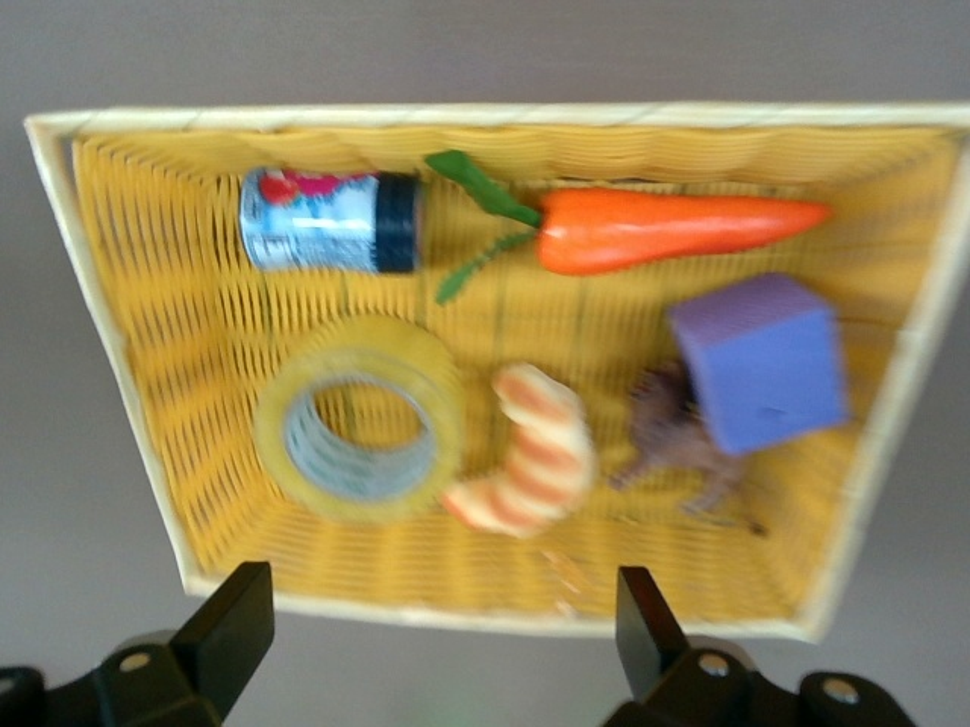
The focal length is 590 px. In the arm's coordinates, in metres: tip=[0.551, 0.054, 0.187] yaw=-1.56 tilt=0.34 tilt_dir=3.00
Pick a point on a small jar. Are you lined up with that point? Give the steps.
Small jar: at (326, 223)
Going straight down, the gripper lands at: (482, 327)
Gap right in the image ~ -0.065 m
Gap up in the image ~ 0.070 m
Image right, in the arm's axes = (cos(yaw), sin(yaw)) = (cos(-1.56), sin(-1.56)) = (0.011, -1.000)
Image up, in the arm's axes = (-sin(yaw), cos(yaw)) = (1.000, 0.011)
Move = gap right * image right + gap up * image up = -0.065 * (0.011, -1.000) + 0.070 * (1.000, 0.011) = (0.069, 0.066) m
New position = tip + move = (0.551, 0.054) + (0.069, 0.066) = (0.620, 0.120) m
Length of the move = sqrt(0.069**2 + 0.066**2) = 0.095 m
Lined up (within 0.02 m)? 0.095 >= 0.02, so no
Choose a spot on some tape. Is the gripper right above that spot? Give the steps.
Tape: at (359, 417)
Going straight down, the gripper lands at: (482, 327)
Gap right in the image ~ -0.078 m
Gap up in the image ~ -0.062 m
Image right, in the arm's axes = (cos(yaw), sin(yaw)) = (cos(-1.56), sin(-1.56)) = (0.011, -1.000)
Image up, in the arm's axes = (-sin(yaw), cos(yaw)) = (1.000, 0.011)
Move = gap right * image right + gap up * image up = -0.078 * (0.011, -1.000) + (-0.062) * (1.000, 0.011) = (-0.063, 0.077) m
New position = tip + move = (0.551, 0.054) + (-0.063, 0.077) = (0.488, 0.131) m
Length of the move = sqrt((-0.063)**2 + 0.077**2) = 0.099 m
Lined up (within 0.02 m)? 0.099 >= 0.02, so no
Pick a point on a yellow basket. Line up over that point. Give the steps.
Yellow basket: at (455, 115)
Going straight down, the gripper lands at: (482, 327)
Gap right in the image ~ -0.006 m
Gap up in the image ~ 0.114 m
Image right, in the arm's axes = (cos(yaw), sin(yaw)) = (cos(-1.56), sin(-1.56)) = (0.011, -1.000)
Image up, in the arm's axes = (-sin(yaw), cos(yaw)) = (1.000, 0.011)
Move = gap right * image right + gap up * image up = -0.006 * (0.011, -1.000) + 0.114 * (1.000, 0.011) = (0.114, 0.007) m
New position = tip + move = (0.551, 0.054) + (0.114, 0.007) = (0.665, 0.061) m
Length of the move = sqrt(0.114**2 + 0.007**2) = 0.114 m
Already lined up (within 0.02 m)? 0.114 >= 0.02, so no
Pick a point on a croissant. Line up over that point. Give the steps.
Croissant: at (529, 455)
Going straight down, the gripper lands at: (482, 327)
Gap right in the image ~ 0.027 m
Gap up in the image ~ -0.067 m
Image right, in the arm's axes = (cos(yaw), sin(yaw)) = (cos(-1.56), sin(-1.56)) = (0.011, -1.000)
Image up, in the arm's axes = (-sin(yaw), cos(yaw)) = (1.000, 0.011)
Move = gap right * image right + gap up * image up = 0.027 * (0.011, -1.000) + (-0.067) * (1.000, 0.011) = (-0.067, -0.028) m
New position = tip + move = (0.551, 0.054) + (-0.067, -0.028) = (0.484, 0.026) m
Length of the move = sqrt((-0.067)**2 + (-0.028)**2) = 0.073 m
Already lined up (within 0.02 m)? 0.073 >= 0.02, so no
